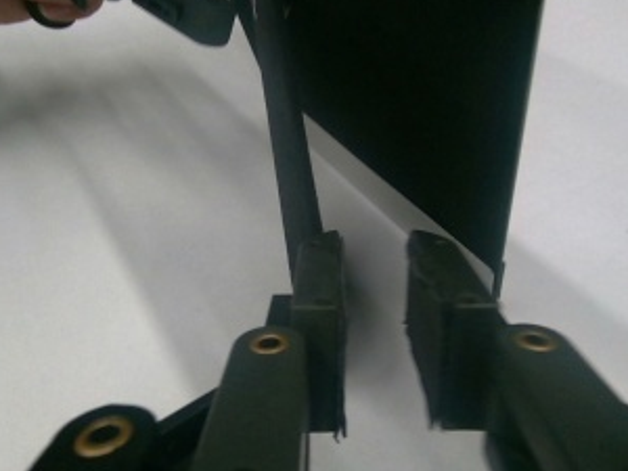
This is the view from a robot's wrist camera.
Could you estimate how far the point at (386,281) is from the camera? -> Approximately 184 mm.
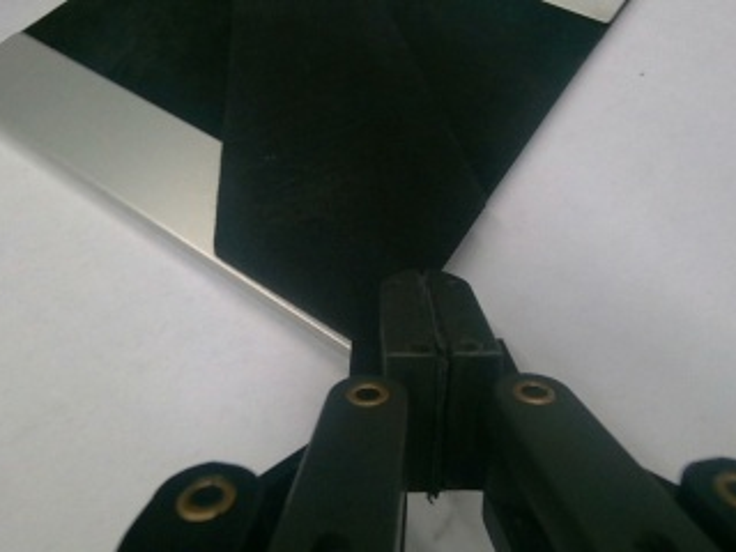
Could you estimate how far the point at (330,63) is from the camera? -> Approximately 153 mm.
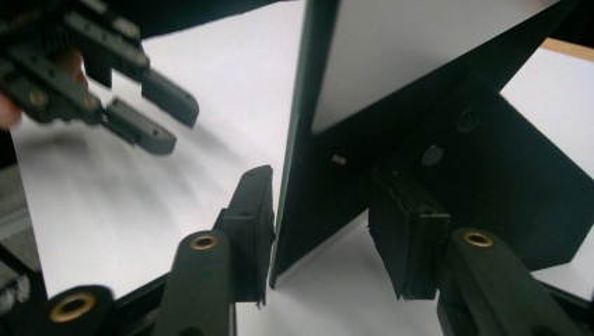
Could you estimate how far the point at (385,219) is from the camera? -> Approximately 86 mm.
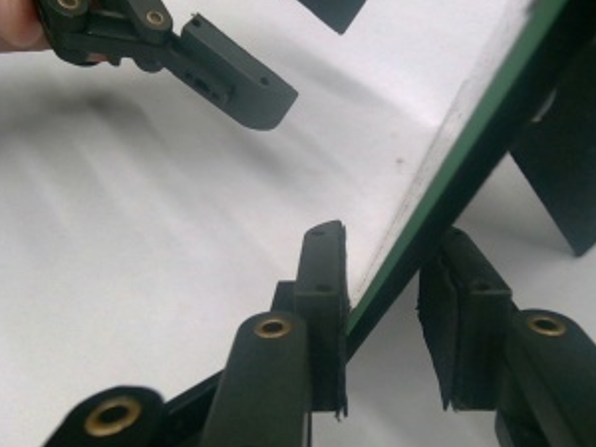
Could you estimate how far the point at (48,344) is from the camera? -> Approximately 161 mm.
